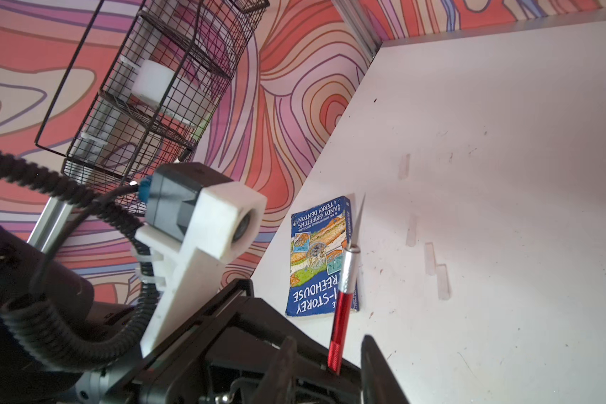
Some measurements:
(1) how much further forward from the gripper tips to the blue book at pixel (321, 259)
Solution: about 29.6cm
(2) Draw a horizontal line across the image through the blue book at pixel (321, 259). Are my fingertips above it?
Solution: no
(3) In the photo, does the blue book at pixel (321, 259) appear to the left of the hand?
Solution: yes
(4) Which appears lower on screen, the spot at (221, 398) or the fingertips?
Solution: the spot at (221, 398)
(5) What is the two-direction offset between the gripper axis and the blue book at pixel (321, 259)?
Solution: left 1.9cm and down 18.0cm
